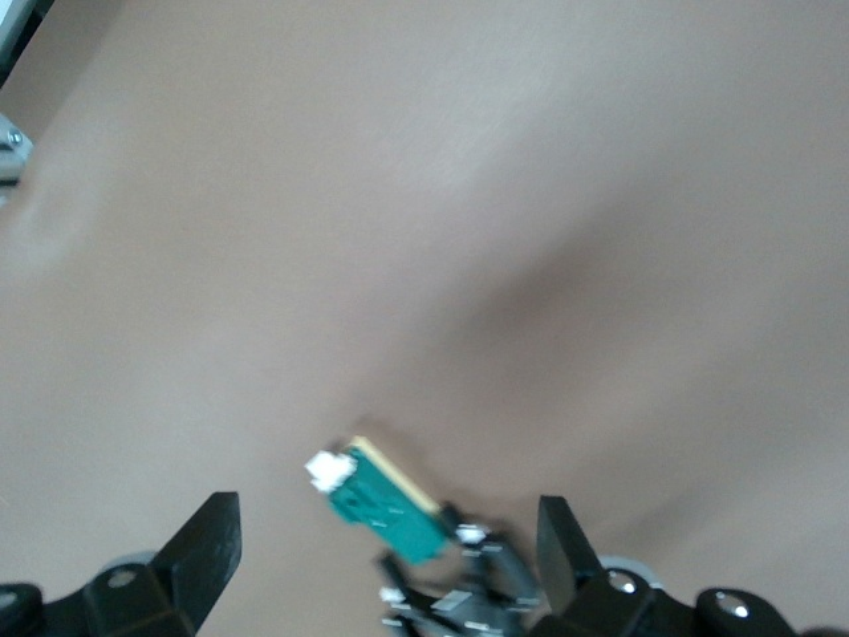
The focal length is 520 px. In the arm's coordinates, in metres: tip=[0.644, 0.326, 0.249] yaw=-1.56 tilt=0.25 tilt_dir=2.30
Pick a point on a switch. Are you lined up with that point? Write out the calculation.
Switch: pixel (385, 504)
Where the gripper would land: (471, 308)
Error right in the picture ≈ -0.069 m
Error up in the picture ≈ -0.167 m
Picture right, in the arm's axes = (cos(yaw), sin(yaw)) = (cos(-1.56), sin(-1.56)) = (0.011, -1.000)
Picture up, in the arm's axes = (-sin(yaw), cos(yaw)) = (1.000, 0.011)
Move = error right × picture right + error up × picture up = -0.069 × (0.011, -1.000) + (-0.167) × (1.000, 0.011) = (-0.168, 0.067) m
Target = tip + move = (0.644, 0.326) + (-0.168, 0.067) = (0.476, 0.393) m
Length of the move = √((-0.168)² + 0.067²) = 0.181 m
Lined up (within 0.02 m)? 0.181 ≥ 0.02, so no
